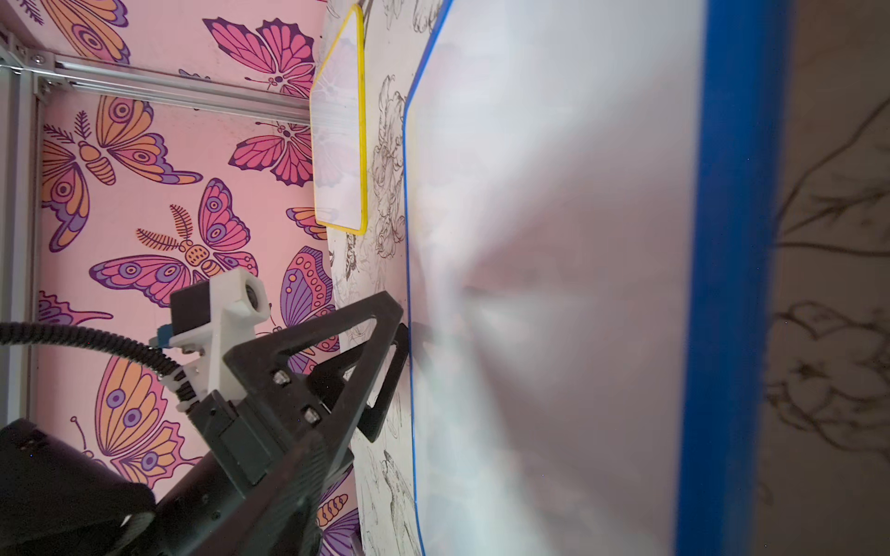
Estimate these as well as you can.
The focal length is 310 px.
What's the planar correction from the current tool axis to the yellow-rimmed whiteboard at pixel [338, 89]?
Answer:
left: 12.5cm and up: 10.4cm
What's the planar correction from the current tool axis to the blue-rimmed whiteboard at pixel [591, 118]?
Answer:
right: 5.1cm and up: 8.4cm
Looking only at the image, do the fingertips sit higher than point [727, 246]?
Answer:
no
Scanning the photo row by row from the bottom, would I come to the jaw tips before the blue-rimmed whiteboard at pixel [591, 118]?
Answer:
yes
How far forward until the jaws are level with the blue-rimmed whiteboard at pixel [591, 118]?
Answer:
5.4cm
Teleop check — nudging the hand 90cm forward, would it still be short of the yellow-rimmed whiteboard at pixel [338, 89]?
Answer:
no
